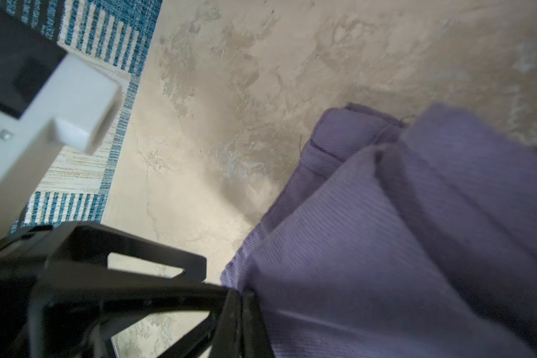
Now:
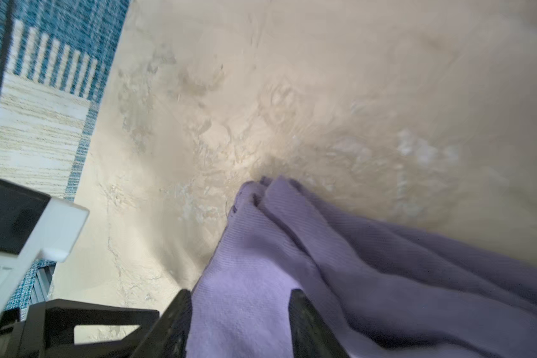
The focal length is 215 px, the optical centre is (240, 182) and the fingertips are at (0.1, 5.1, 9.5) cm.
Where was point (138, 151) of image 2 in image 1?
[178, 114]
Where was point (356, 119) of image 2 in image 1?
[449, 39]
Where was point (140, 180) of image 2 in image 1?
[180, 143]
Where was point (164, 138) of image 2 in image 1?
[206, 97]
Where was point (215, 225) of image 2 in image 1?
[261, 181]
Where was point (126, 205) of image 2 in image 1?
[166, 169]
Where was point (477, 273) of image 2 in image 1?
out of view
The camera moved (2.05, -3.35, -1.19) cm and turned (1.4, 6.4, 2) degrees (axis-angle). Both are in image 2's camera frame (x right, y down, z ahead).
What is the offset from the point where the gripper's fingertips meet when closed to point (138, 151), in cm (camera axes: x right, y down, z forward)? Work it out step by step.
Match in image 1: (178, 114)
Lens distortion: small, but non-square pixels can throw off triangulation
Depth by eye ≈ 28.2 cm
Right of the camera ≈ -13.4 cm
Down from the camera ≈ -3.8 cm
From the fingertips = (right, down, depth) − fingertips = (-13.4, -3.8, 28.2) − (0.1, 5.1, 9.5) = (-13.5, -8.9, 18.7) cm
Is that point where the fingertips would close? no
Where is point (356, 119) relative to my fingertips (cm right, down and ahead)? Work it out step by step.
Match in image 1: (449, 39)
Lens distortion: small
Corrected for the turn = (449, 39) rotated by (-1.4, -6.4, -2) degrees = (400, 53)
Shift in y = 53 − 119 = -66 px
Pixels from centre = 53 − 182 = -129 px
Depth = (focal length × move down − pixels from centre × move ahead) / shift = (215 × (-3.35) − (-129) × (-1.19)) / (-66) = (-720.25 − 153.51) / (-66) = -873.76 / (-66) = 13.2 cm
Right of the camera ≈ 7.1 cm
Down from the camera ≈ -3.6 cm
From the fingertips = (right, down, depth) − fingertips = (7.1, -3.6, 13.2) − (0.1, 5.1, 9.5) = (7.0, -8.7, 3.7) cm
Is that point where the fingertips would close? no
